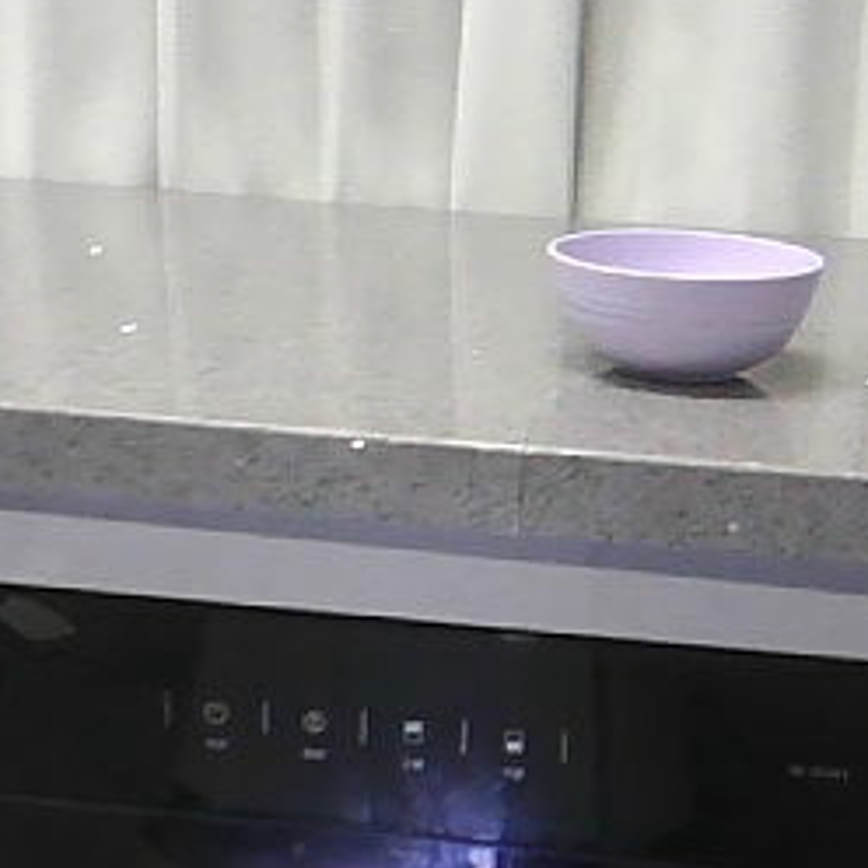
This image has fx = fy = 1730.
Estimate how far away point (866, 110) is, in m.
1.273
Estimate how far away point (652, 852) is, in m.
0.806
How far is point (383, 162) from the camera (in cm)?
133.3
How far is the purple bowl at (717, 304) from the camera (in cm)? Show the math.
Physical span: about 11.6 cm
Endpoints: (561, 304), (806, 304)
Apparent span = 806 - 561 = 245 px
Distance from the camera = focal length * physical span / apparent span = 1730 * 11.6 / 245 = 81.9 cm
